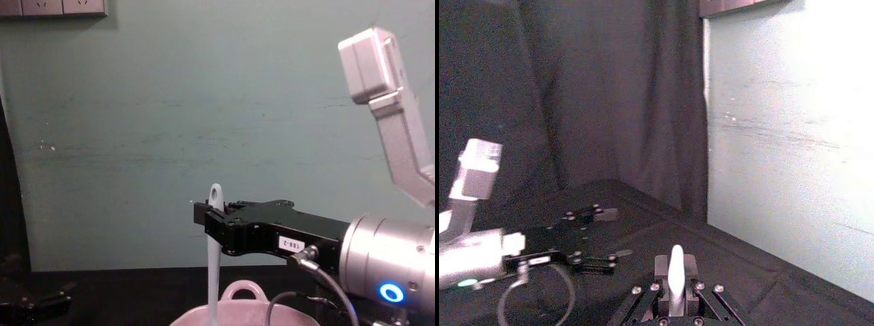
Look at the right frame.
Can you tell how far the surface at (680, 186) is from the camera (mm)?

953 mm, roughly.

Looking at this photo, what's the depth of the dark curtain at pixel (576, 102) (mm)?

Maybe 759 mm.

Depth-wise, the surface at (815, 57) or the surface at (663, 71): which comes first?

The surface at (815, 57) is closer.

